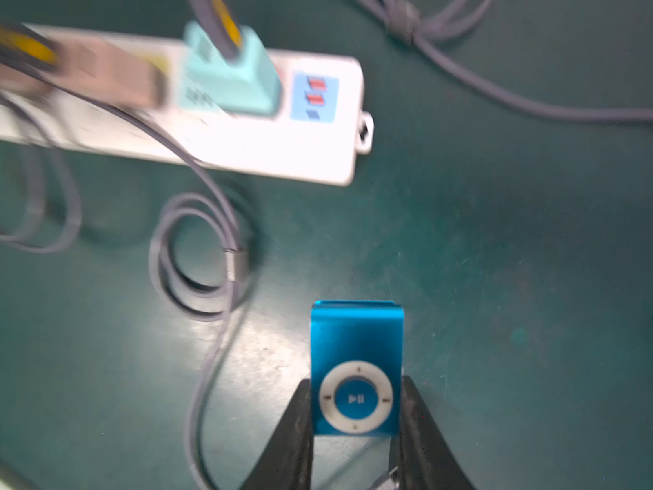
The distance of the spot at pixel (234, 456) from the music player seen at (356, 335) is about 233 mm.
In camera coordinates, the power strip seen at (247, 148) has a depth of 209 mm.
Going straight from the green mat seen at (543, 275) to the power strip seen at (247, 148) covers 247 mm.
Depth comparison of the spot at pixel (525, 161) and the music player seen at (356, 335): the farther is the spot at pixel (525, 161).
The range from the camera to the green mat seen at (543, 275) is 203 mm.
